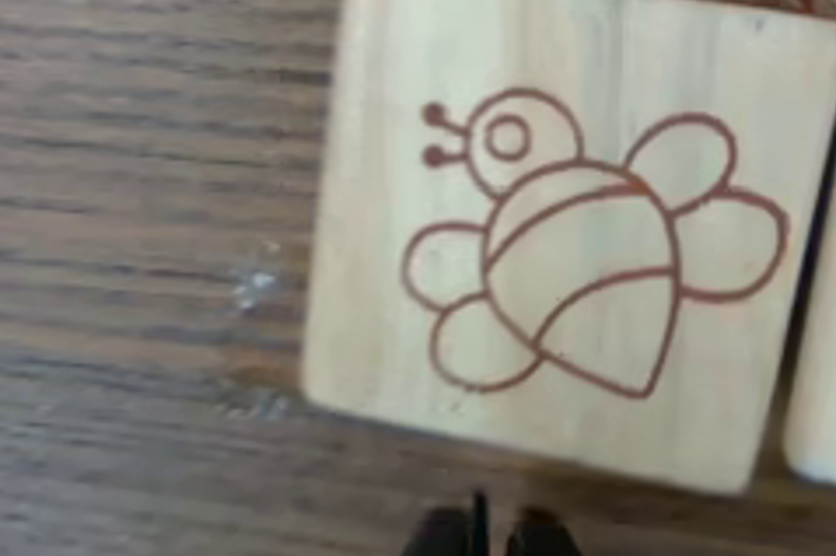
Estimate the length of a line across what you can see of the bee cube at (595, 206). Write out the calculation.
Physical size ~ 3.0 cm
Endpoints: (324, 155), (805, 246)
Size in pixels = sqrt((805 - 324)**2 + (246 - 155)**2) = 490 px
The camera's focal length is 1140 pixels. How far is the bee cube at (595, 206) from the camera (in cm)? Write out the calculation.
Distance = focal length * physical size / size in pixels = 1140 * 3.0 / 490 = 7.0 cm
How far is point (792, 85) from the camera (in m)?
0.065
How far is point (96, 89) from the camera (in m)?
0.104
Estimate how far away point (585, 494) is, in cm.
10.6
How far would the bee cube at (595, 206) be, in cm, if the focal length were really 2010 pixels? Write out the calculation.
Distance = focal length * physical size / size in pixels = 2010 * 3.0 / 490 = 12.3 cm
